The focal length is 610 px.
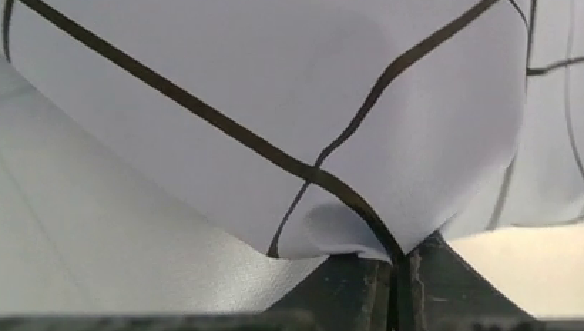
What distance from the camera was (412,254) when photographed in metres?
0.10

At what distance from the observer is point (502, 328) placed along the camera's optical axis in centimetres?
3.2

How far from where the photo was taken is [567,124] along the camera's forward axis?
1.190 ft

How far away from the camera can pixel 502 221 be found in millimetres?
381

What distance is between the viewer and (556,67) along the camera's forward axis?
34.6cm

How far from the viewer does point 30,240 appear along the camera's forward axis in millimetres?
275

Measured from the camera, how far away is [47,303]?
0.27 m

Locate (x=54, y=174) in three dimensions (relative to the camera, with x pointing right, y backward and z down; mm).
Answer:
(-95, -271, 3)

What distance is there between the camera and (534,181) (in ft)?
1.22

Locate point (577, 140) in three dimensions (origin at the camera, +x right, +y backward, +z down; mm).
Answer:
(183, -368, -15)

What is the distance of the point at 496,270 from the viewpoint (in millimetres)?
392

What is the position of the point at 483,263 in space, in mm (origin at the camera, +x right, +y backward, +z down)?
(125, -388, 64)
